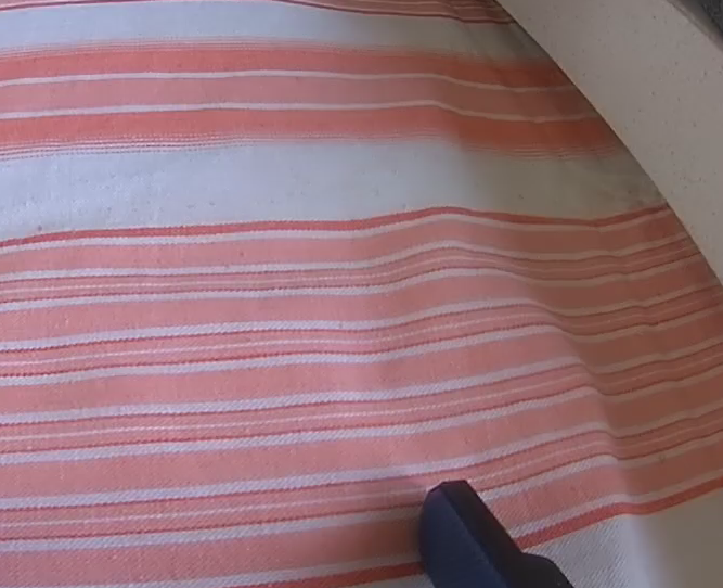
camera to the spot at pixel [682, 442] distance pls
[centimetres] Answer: Approximately 14.0 centimetres.
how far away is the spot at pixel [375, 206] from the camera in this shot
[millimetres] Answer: 164 millimetres, roughly.
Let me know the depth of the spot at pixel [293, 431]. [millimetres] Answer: The spot at pixel [293, 431] sits about 122 millimetres away.
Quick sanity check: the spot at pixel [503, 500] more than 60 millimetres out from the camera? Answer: Yes
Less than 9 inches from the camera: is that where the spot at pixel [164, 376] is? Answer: Yes
